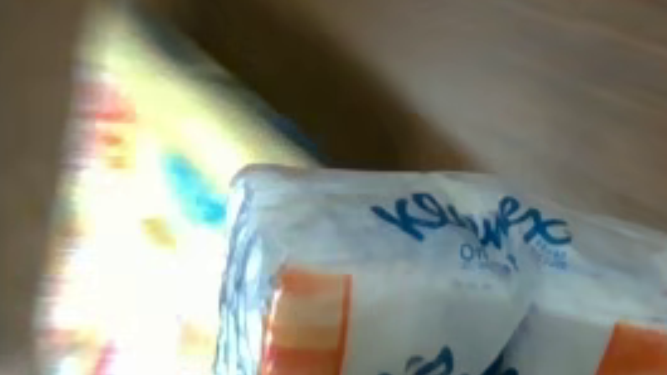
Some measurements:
(1) Estimate the real-world distance between pixel 235,39 and pixel 293,89.
A) 1.3 in B) 0.5 in C) 0.8 in
Solution: A
(2) Estimate the real-world distance between pixel 446,278 and pixel 482,111.
A) 5.2 in B) 21.7 in C) 10.6 in D) 44.4 in
Solution: A
(3) Estimate the real-world distance between pixel 391,127 and pixel 633,28.
A) 2.9 in B) 6.0 in
Solution: A
(4) What's the distance from my viewpoint to pixel 235,39?
A) 1.7 in B) 3.2 in C) 10.7 in D) 5.8 in
Solution: C
